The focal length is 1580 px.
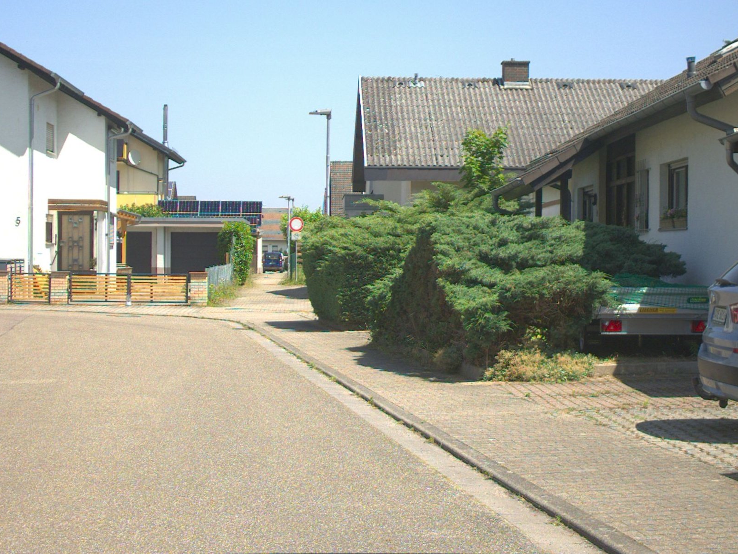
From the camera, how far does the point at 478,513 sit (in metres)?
9.54

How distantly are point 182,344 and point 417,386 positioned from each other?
7.69 meters

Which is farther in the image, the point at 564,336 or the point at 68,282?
the point at 68,282

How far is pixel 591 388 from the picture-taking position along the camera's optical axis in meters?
17.4

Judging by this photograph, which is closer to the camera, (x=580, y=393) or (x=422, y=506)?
(x=422, y=506)

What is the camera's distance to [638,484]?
34.5ft

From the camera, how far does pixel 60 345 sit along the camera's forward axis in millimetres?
24732

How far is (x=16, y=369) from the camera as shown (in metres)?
20.0

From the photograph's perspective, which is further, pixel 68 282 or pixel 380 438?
pixel 68 282

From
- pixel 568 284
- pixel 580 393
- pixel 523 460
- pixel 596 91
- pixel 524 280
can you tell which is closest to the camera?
pixel 523 460

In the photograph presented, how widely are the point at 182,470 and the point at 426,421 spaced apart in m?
3.83

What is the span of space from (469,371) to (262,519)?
415 inches

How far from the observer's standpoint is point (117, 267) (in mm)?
50401

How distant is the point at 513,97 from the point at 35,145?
51.1ft

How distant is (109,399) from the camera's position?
634 inches

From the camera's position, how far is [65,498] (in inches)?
384

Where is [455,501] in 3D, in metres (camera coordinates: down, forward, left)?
(1.42, 10.07, -0.55)

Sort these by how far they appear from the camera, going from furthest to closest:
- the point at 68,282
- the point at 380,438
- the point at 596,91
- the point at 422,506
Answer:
the point at 596,91 > the point at 68,282 > the point at 380,438 > the point at 422,506

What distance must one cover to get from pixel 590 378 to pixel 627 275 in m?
2.99

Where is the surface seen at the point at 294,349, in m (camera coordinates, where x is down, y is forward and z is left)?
(1.14, 25.02, 1.17)

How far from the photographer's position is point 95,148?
5028cm

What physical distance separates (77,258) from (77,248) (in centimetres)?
33

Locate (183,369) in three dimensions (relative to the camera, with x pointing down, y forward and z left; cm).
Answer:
(118, 2027, 238)
